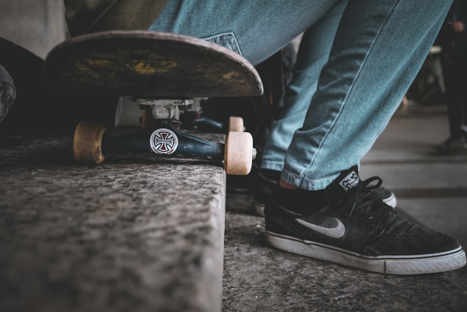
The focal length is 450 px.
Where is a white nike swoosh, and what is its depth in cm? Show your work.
Location: (326, 230)
Edge pixels: (295, 219), (345, 232)
Apparent span = √((345 - 295)² + (232 - 219)²) = 52 px
Real span ≈ 6.0 cm
Depth = focal length · real span / apparent span = 450 · 6.0 / 52 = 51.9 cm
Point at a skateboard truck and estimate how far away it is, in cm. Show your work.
Location: (164, 139)
Edge pixels: (74, 134), (255, 149)
Apparent span = √((255 - 74)² + (149 - 134)²) = 182 px
Real span ≈ 20.3 cm
Depth = focal length · real span / apparent span = 450 · 20.3 / 182 = 50.2 cm
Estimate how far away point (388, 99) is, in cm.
51.6
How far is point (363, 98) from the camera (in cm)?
50.8
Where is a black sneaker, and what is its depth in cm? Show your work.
Location: (275, 176)
Edge pixels: (254, 187), (394, 196)
Apparent span = √((394 - 254)² + (196 - 187)²) = 140 px
Real span ≈ 21.2 cm
Depth = focal length · real span / apparent span = 450 · 21.2 / 140 = 68.1 cm
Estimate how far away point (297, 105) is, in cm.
73.6
